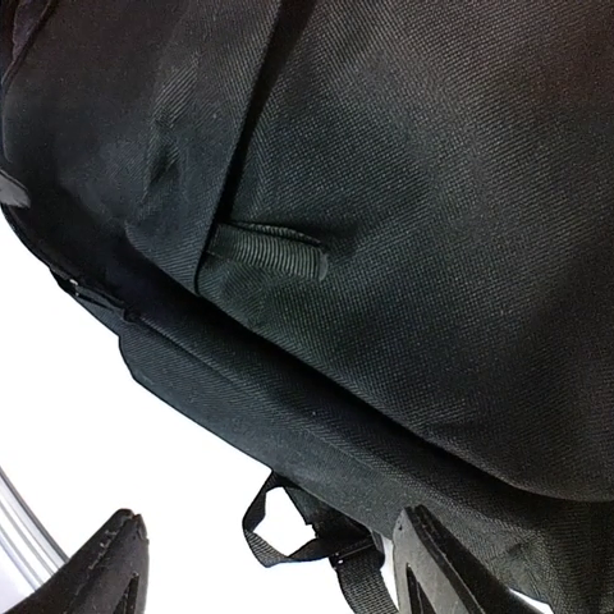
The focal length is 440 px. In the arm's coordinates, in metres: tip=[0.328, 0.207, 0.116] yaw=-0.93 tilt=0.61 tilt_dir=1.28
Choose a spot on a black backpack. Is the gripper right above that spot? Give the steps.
Black backpack: at (376, 233)
Where the gripper would land: (337, 465)
Error right in the image ≈ 0.015 m
Error up in the image ≈ 0.071 m
Image right, in the arm's axes = (cos(yaw), sin(yaw)) = (cos(-0.93), sin(-0.93)) = (0.598, -0.802)
Image up, in the arm's axes = (-sin(yaw), cos(yaw)) = (0.802, 0.598)
Move = error right × image right + error up × image up = 0.015 × (0.598, -0.802) + 0.071 × (0.802, 0.598) = (0.066, 0.030) m
Target = tip + move = (0.328, 0.207) + (0.066, 0.030) = (0.394, 0.237) m
Length of the move = √(0.066² + 0.030²) = 0.072 m
Lined up (within 0.02 m)? 0.072 ≥ 0.02, so no
